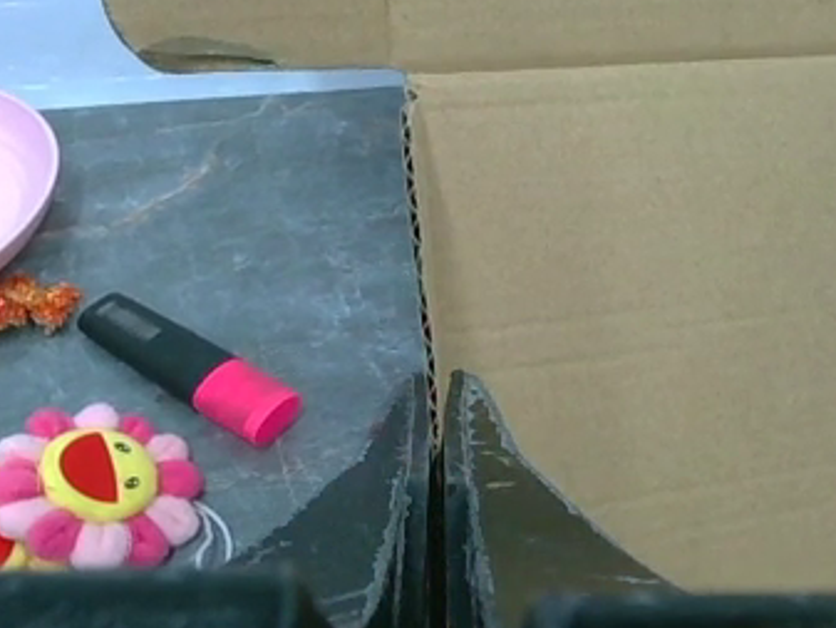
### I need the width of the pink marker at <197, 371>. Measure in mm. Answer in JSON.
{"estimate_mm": 24}

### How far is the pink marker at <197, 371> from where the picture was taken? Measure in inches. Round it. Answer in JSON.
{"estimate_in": 15}

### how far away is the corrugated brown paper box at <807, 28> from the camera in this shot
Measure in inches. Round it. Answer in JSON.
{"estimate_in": 7}

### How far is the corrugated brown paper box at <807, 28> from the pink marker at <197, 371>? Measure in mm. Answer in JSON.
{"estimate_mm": 270}

